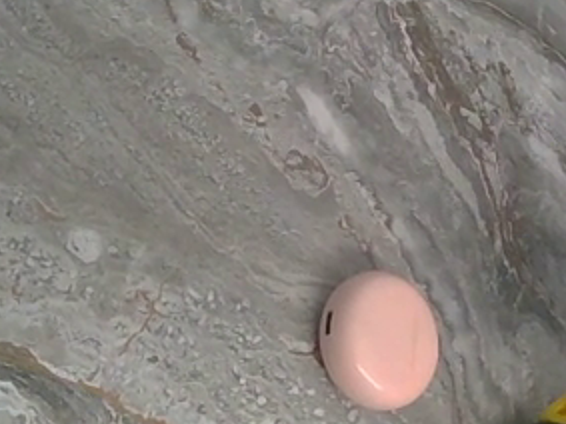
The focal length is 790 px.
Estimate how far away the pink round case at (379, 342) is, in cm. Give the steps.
Real size ≈ 4.9 cm
Endpoints: (379, 271), (379, 411)
Apparent size = 411 − 271 = 140 px
Depth = focal length × real size ÷ apparent size = 790 × 4.9 ÷ 140 = 27.7 cm
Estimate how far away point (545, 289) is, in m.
0.386
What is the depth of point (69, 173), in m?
0.233
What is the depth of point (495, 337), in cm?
35.0
